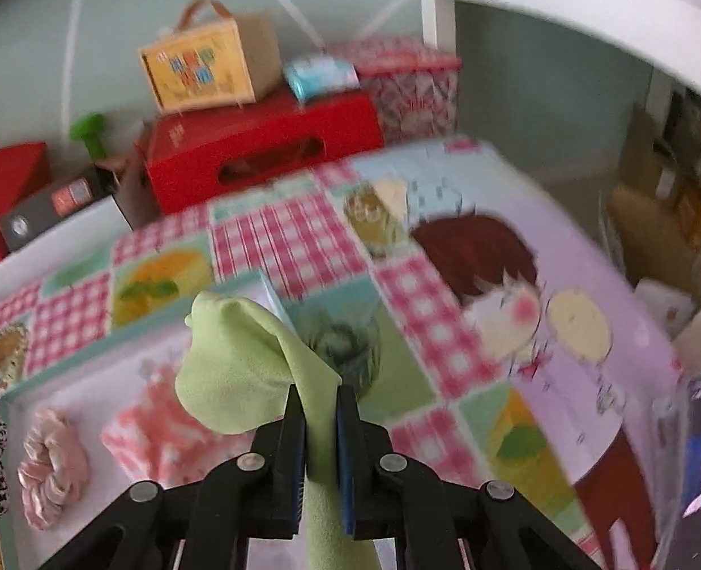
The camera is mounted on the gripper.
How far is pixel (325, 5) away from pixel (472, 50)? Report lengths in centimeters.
37.1 cm.

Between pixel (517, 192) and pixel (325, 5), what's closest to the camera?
Pixel (517, 192).

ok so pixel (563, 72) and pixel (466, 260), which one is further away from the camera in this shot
Pixel (563, 72).

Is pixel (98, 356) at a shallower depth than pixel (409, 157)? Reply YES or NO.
YES.

